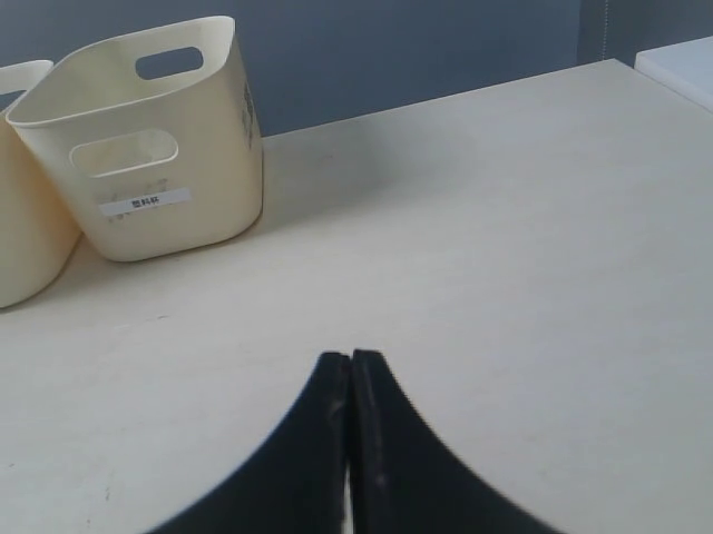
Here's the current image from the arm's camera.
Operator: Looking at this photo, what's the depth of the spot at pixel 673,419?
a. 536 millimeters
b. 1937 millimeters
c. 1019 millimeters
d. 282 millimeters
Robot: d
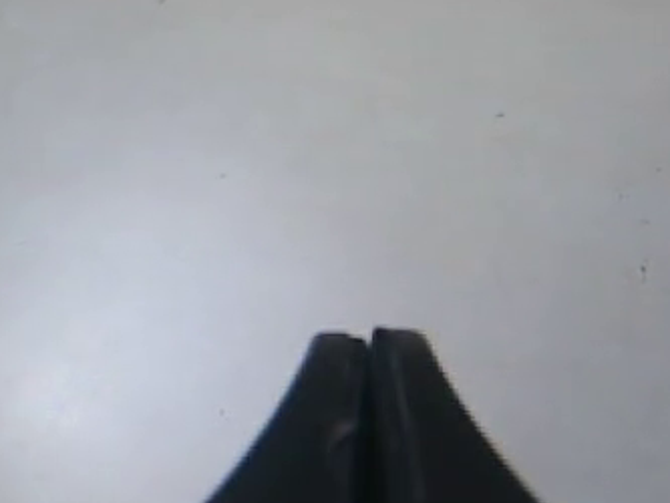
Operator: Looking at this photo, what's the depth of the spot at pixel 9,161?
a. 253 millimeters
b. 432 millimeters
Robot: b
